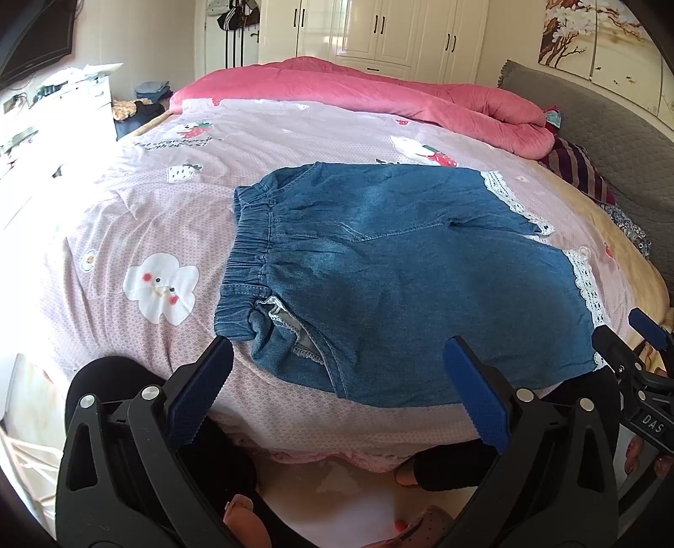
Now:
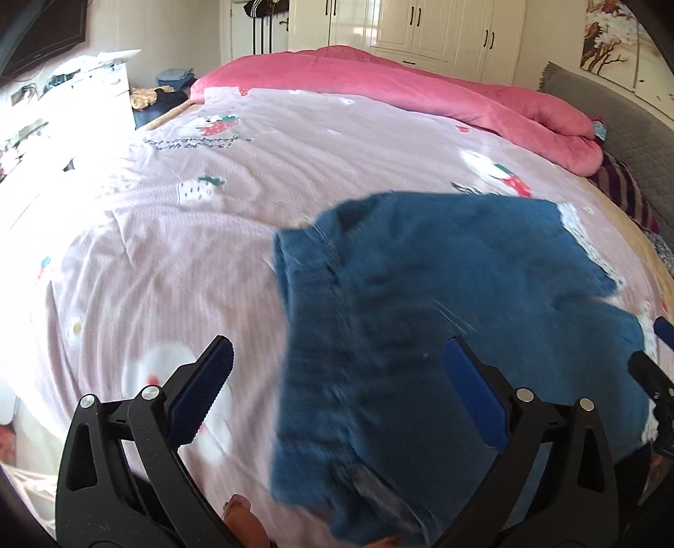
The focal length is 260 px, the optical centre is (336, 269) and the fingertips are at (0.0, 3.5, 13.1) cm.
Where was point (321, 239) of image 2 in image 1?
[263, 189]
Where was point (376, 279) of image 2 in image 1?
[296, 208]
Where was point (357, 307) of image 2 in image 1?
[282, 222]
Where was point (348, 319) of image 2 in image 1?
[275, 226]
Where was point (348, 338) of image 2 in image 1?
[273, 235]
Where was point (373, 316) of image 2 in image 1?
[292, 226]
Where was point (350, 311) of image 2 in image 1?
[276, 223]
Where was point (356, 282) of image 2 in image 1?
[283, 210]
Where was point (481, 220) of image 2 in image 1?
[393, 179]
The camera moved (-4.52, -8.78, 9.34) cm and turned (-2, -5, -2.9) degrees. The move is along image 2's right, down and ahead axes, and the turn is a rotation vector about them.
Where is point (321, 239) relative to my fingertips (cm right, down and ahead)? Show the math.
Same point in image 1: (263, 189)
Lens distortion: too large to triangulate
Estimated depth ≈ 21.2 cm
Right of the camera = (x - centre x) × depth / focal length = (321 - 336) × 21.2 / 260 = -1.2 cm
Down from the camera = (y - centre y) × depth / focal length = (239 - 269) × 21.2 / 260 = -2.4 cm
Offset = (right, down, depth) - fingertips = (-1.2, -2.4, 21.2) - (0.0, 3.5, 13.1) = (-1.2, -5.9, 8.1) cm
Is that point where the fingertips would close? no
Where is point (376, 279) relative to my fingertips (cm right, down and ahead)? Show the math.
Same point in image 1: (296, 208)
Lens distortion: small
Without the rotation = (296, 208) rotated by (2, 5, 2.9) degrees = (322, 198)
Disparity in y = 198 - 279 = -81 px
Pixels from centre = 198 - 269 = -71 px
Depth = (focal length × move down - pixels from centre × move ahead) / disparity = (260 × (-8.78) - (-71) × 9.34) / (-81) = (-2282.8 - (-663.14)) / (-81) = -1619.66 / (-81) = 20.0 cm
Right of the camera = (x - centre x) × depth / focal length = (376 - 336) × 20.0 / 260 = 3.1 cm
Down from the camera = (y - centre y) × depth / focal length = (279 - 269) × 20.0 / 260 = 0.8 cm
Offset = (right, down, depth) - fingertips = (3.1, 0.8, 20.0) - (0.0, 3.5, 13.1) = (3.1, -2.7, 6.9) cm
Is that point where the fingertips would close? no
